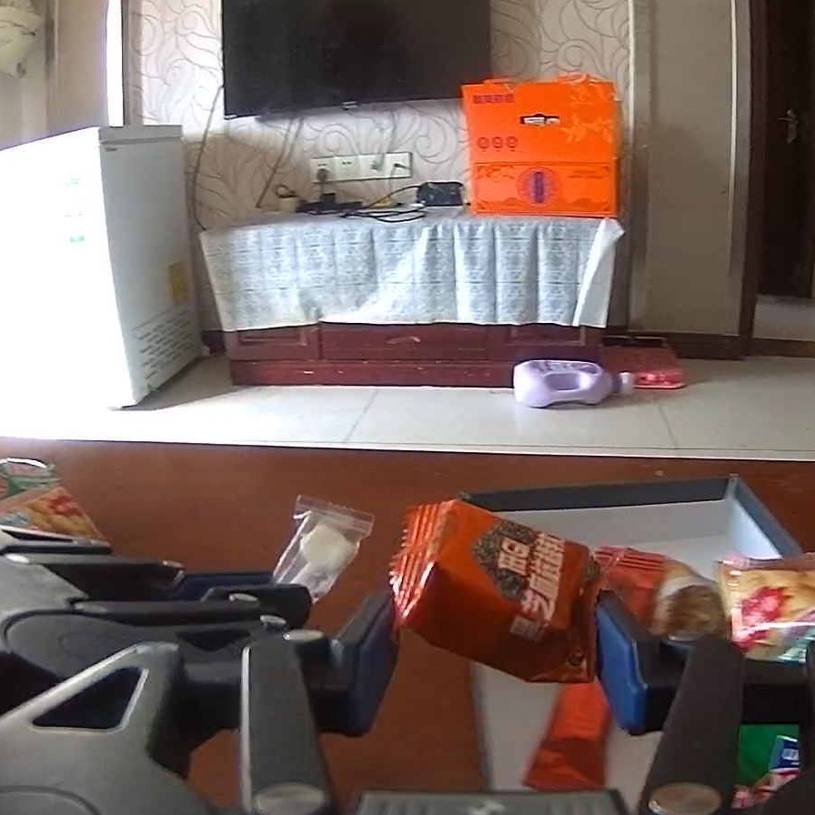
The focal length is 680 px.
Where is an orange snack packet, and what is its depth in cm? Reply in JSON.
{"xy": [496, 590], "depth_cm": 12.6}
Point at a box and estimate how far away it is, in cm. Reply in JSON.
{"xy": [541, 139], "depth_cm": 168.0}
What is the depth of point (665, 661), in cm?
9.8
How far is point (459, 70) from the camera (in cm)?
193.9
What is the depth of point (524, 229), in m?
1.780
